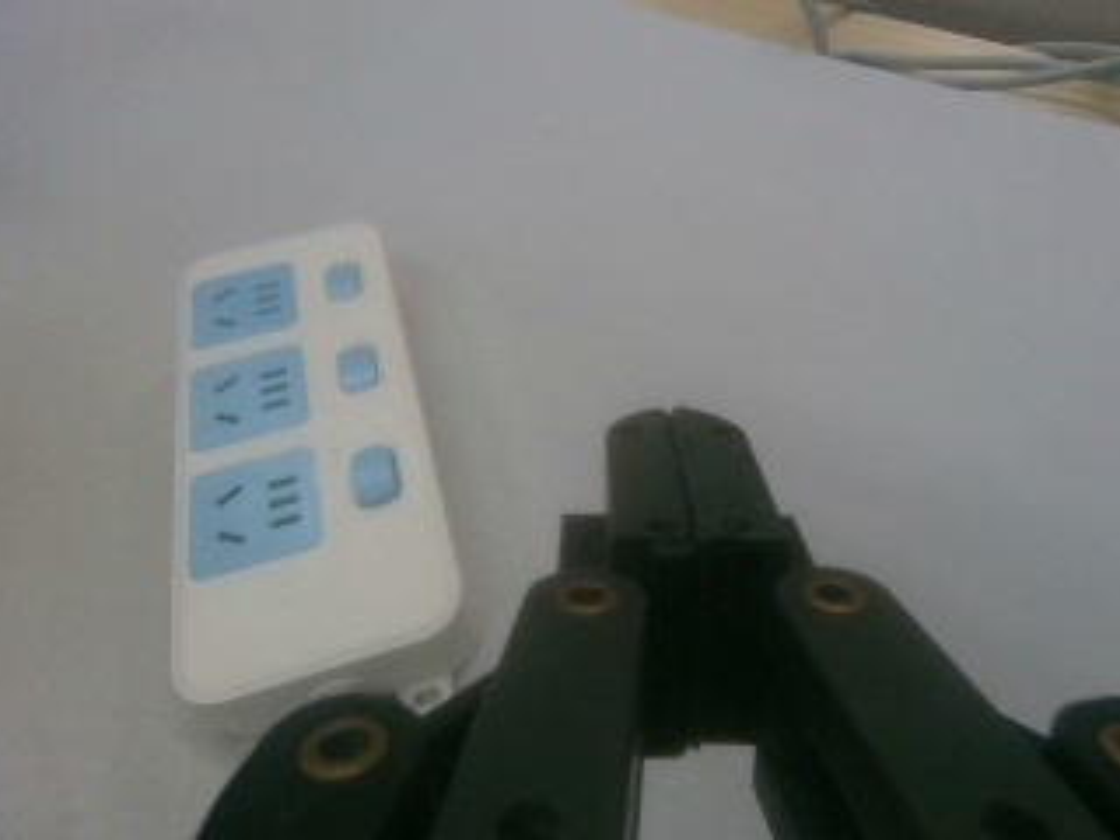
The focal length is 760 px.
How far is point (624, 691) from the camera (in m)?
0.061
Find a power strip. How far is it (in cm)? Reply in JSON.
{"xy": [306, 474], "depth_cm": 21.0}
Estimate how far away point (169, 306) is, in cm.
29.4
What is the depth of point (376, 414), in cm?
22.2
